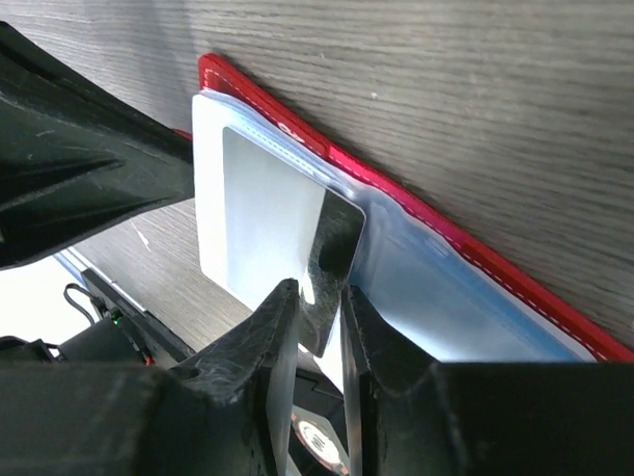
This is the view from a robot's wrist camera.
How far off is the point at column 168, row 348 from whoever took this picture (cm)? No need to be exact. 37
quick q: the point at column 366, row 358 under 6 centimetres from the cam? no
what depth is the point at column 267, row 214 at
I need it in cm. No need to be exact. 15
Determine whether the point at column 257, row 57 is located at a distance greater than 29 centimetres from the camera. no
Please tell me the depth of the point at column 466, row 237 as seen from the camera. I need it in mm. 109
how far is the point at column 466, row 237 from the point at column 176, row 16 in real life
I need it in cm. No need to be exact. 12
